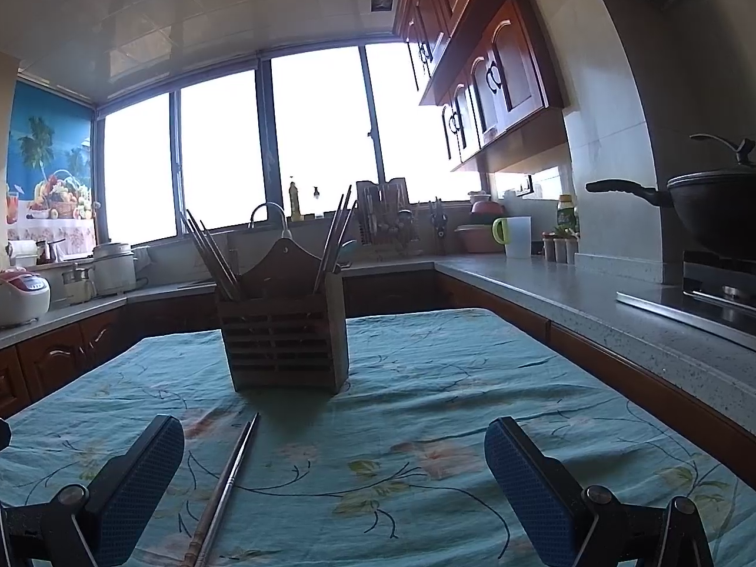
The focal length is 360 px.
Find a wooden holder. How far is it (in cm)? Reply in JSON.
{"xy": [286, 334], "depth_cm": 41.7}
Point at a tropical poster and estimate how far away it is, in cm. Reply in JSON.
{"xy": [47, 146], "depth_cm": 158.7}
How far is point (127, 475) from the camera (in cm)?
7.1
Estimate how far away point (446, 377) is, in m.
0.41
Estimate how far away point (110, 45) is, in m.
1.39
